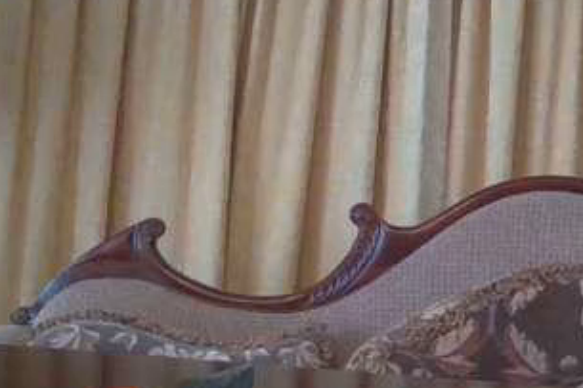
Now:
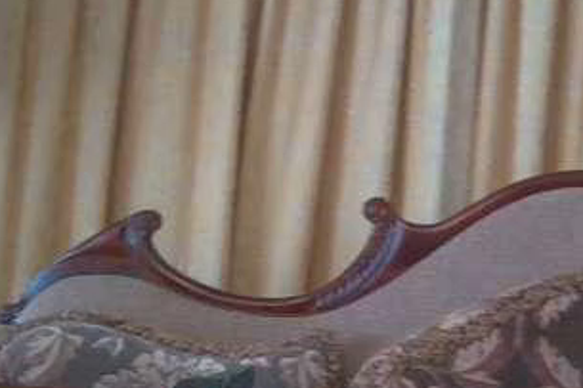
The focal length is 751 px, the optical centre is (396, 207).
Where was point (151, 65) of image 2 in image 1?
[148, 84]
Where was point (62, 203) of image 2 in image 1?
[64, 213]
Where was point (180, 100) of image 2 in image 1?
[175, 115]
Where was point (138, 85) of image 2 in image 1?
[135, 102]
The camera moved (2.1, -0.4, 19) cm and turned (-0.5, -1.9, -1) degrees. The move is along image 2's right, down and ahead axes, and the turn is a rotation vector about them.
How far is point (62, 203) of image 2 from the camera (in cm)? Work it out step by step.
Same point in image 1: (64, 213)
Lens distortion: small
With the camera's turn undone = (64, 213) rotated by (0.5, 1.9, 1) degrees = (93, 201)
Disparity in x = 93 - 62 = 31 px
Pixels from centre = 93 - 396 = -303 px
Depth = (focal length × move right - pixels from centre × move ahead) / disparity = (751 × 2.1 - (-303) × 19) / 31 = (1577.1 - (-5757)) / 31 = 7334.1 / 31 = 236.6 cm
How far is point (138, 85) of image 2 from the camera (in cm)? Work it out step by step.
Same point in image 1: (135, 102)
Lens distortion: small
With the camera's turn undone = (135, 102) rotated by (0.5, 1.9, 1) degrees = (164, 92)
Disparity in x = 164 - 138 = 26 px
Pixels from centre = 164 - 396 = -232 px
Depth = (focal length × move right - pixels from centre × move ahead) / disparity = (751 × 2.1 - (-232) × 19) / 26 = (1577.1 - (-4408)) / 26 = 5985.1 / 26 = 230.2 cm
